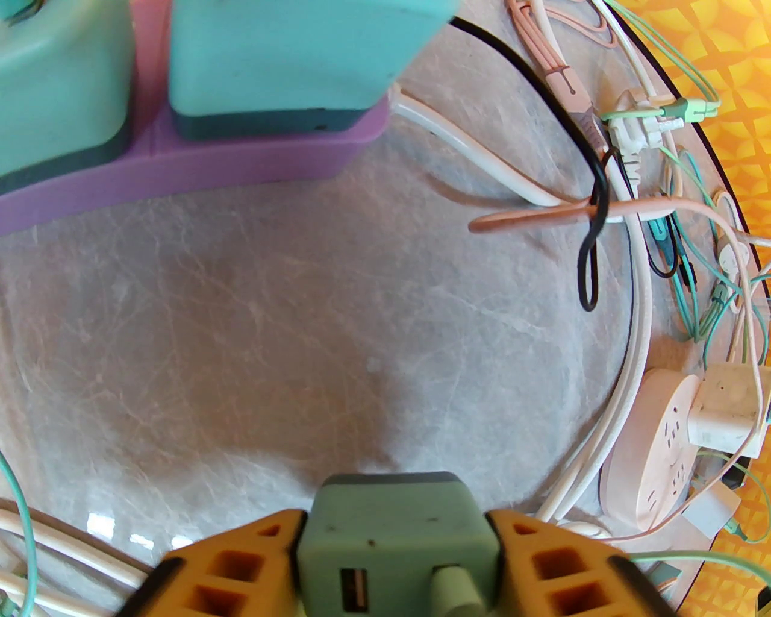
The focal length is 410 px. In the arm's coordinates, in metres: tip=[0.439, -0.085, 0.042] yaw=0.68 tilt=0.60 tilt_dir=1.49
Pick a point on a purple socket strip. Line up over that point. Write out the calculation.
Purple socket strip: pixel (180, 162)
Spot straight below the gripper: (364, 508)
Offset right in the image ≈ -0.041 m
Offset up in the image ≈ 0.081 m
Image right, in the arm's axes = (cos(yaw), sin(yaw)) = (cos(0.68), sin(0.68)) = (0.778, 0.629)
Image up, in the arm's axes = (-sin(yaw), cos(yaw)) = (-0.629, 0.778)
Move = offset right * image right + offset up * image up = -0.041 * (0.778, 0.629) + 0.081 * (-0.629, 0.778) = (-0.083, 0.037) m
Target = tip + move = (0.439, -0.085) + (-0.083, 0.037) = (0.356, -0.048) m
Distance to move = sqrt((-0.083)^2 + 0.037^2) = 0.091 m
Lined up already (within 0.02 m)? 0.091 >= 0.02, so no
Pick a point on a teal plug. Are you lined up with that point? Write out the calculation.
Teal plug: pixel (391, 535)
Spot straight below the gripper: (364, 508)
Offset right in the image ≈ -0.006 m, ignoring height (the point only appears right of the landing spot because of the viewpoint)
Offset up in the image ≈ 0.007 m, ignoring height (the point only appears below the landing spot because of the viewpoint)
Image right, in the arm's axes = (cos(yaw), sin(yaw)) = (cos(0.68), sin(0.68)) = (0.778, 0.629)
Image up, in the arm's axes = (-sin(yaw), cos(yaw)) = (-0.629, 0.778)
Move = offset right * image right + offset up * image up = -0.006 * (0.778, 0.629) + 0.007 * (-0.629, 0.778) = (-0.009, 0.002) m
Target = tip + move = (0.439, -0.085) + (-0.009, 0.002) = (0.430, -0.083) m
Distance to move = sqrt((-0.009)^2 + 0.002^2) = 0.009 m
Lined up (within 0.02 m)? 0.009 < 0.02, so yes
